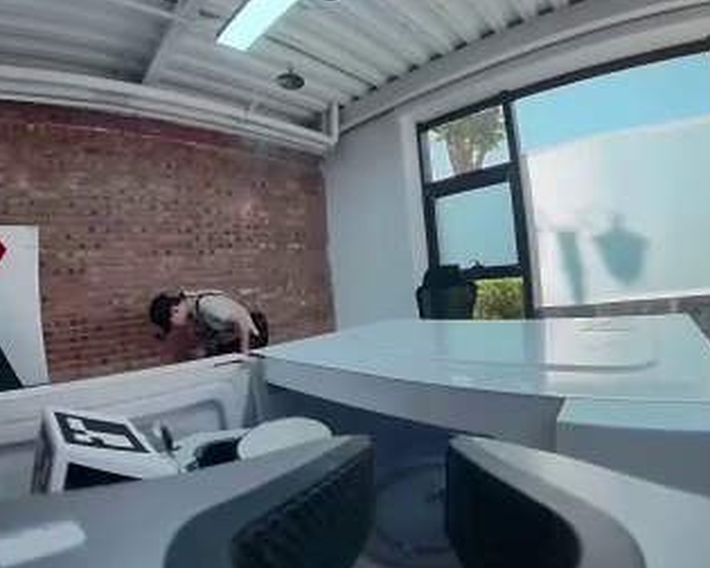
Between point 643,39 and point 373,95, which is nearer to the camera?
point 643,39

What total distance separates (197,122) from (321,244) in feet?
5.704

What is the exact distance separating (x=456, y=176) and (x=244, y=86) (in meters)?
2.126

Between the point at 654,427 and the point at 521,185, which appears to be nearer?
the point at 654,427

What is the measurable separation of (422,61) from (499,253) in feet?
6.026

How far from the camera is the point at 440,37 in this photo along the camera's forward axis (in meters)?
2.283

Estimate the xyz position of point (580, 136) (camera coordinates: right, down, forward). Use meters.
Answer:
(1.698, -1.156, 2.135)

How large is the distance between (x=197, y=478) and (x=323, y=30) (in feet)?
9.476

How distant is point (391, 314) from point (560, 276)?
1585 mm

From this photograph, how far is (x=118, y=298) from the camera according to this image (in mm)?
2479

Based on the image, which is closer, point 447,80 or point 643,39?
point 643,39

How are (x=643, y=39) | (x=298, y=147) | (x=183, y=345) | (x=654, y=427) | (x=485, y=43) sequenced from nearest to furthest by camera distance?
(x=654, y=427)
(x=643, y=39)
(x=485, y=43)
(x=183, y=345)
(x=298, y=147)

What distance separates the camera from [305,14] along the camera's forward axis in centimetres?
202.6

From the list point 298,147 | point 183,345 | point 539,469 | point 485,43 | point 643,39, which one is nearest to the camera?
point 539,469

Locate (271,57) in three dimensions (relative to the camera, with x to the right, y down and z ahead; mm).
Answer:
(-732, -1829, 2496)

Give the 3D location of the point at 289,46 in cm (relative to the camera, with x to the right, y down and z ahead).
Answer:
(-56.7, -184.9, 237.7)

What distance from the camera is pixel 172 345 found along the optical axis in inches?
106.24

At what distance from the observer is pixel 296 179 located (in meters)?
3.606

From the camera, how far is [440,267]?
2.718 metres

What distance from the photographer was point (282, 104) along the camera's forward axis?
326.0cm

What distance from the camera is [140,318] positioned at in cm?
258.6

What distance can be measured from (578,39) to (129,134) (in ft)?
11.709

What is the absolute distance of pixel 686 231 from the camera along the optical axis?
1643mm
